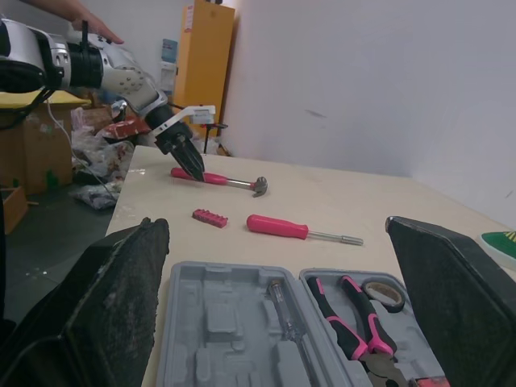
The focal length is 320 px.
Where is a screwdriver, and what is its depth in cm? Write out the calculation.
Position in the image: (259, 223)
Endpoints: (246, 221), (362, 240)
Apparent span = √((362 - 246)² + (240 - 221)²) = 118 px
Physical span ≈ 17.0 cm
Distance from the camera = focal length × physical span / apparent span = 320 × 17.0 / 118 = 46.1 cm
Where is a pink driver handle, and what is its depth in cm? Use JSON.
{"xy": [210, 177], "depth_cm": 56.0}
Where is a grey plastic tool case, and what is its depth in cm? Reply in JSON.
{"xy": [224, 340], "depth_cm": 23.4}
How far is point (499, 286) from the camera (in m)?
0.059
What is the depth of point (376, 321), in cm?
27.4
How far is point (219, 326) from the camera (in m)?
0.236
